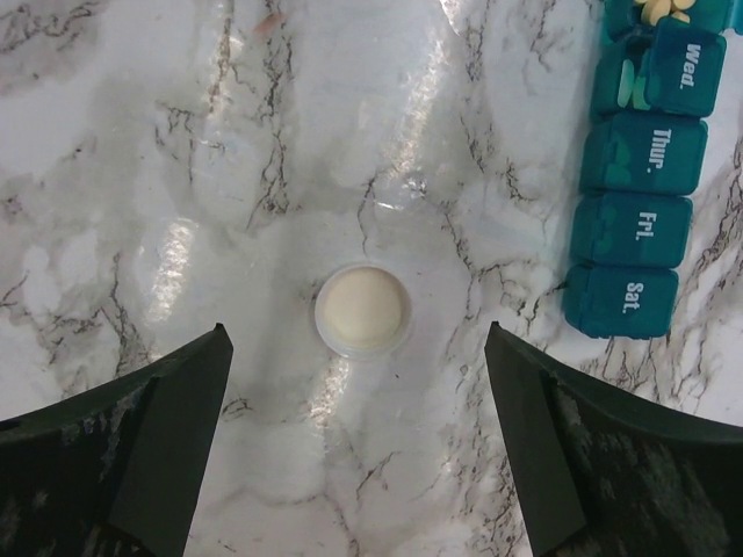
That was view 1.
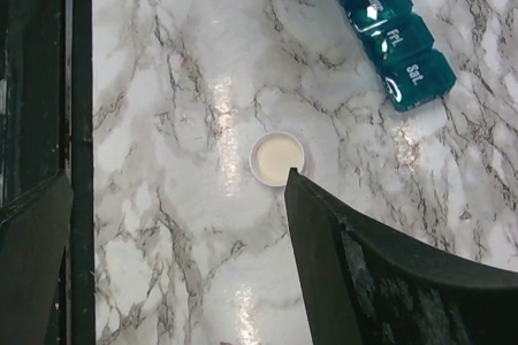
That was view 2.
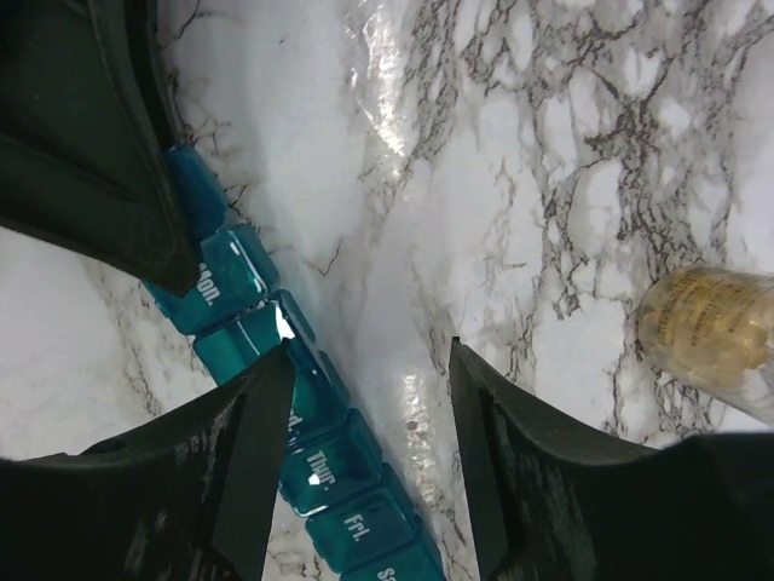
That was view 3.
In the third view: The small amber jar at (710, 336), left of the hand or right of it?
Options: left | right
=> right
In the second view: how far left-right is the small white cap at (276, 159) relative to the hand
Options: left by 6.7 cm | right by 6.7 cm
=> right by 6.7 cm
